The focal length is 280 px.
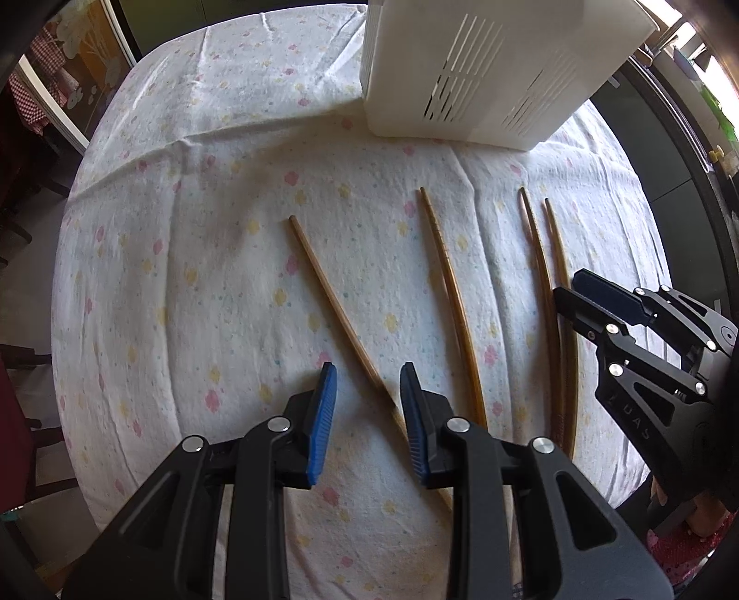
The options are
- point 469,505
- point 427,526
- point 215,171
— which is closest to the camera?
point 469,505

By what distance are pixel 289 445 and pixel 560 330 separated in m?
0.161

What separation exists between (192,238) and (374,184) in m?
0.105

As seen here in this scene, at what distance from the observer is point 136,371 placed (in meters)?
0.114

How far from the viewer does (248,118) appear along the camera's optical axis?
0.484 feet

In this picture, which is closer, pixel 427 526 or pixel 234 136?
pixel 427 526

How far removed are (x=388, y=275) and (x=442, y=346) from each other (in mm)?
44

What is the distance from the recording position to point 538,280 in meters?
0.151

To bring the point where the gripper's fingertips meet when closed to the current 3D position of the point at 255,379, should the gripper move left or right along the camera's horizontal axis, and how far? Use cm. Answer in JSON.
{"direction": "left", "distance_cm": 5.2}

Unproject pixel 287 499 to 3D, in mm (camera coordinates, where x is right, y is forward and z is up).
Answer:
(-40, 114, -99)

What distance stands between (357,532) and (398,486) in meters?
0.037

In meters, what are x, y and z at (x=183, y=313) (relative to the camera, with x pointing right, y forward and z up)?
(-0.094, 0.124, -0.005)

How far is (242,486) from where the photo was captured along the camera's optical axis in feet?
0.173

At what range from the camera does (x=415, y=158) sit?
154 mm

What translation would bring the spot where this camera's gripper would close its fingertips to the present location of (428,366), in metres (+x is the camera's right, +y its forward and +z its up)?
(0.030, 0.004, 0.003)

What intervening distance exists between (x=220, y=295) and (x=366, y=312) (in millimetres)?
73

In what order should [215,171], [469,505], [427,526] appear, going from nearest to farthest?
1. [469,505]
2. [427,526]
3. [215,171]

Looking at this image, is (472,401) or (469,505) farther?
(472,401)

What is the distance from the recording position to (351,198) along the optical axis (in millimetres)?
144

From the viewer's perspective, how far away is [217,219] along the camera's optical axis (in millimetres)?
134

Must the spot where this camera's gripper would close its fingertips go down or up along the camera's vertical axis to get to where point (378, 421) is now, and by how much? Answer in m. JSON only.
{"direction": "down", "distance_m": 0.022}

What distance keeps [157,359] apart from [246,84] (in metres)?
0.201

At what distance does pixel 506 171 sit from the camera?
0.525 feet

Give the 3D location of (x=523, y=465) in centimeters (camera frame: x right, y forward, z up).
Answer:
(4.5, 6.2, -4.7)

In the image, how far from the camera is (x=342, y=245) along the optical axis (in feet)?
0.457

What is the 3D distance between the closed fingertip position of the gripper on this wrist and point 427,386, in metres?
0.031

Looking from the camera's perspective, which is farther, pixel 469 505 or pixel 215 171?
pixel 215 171
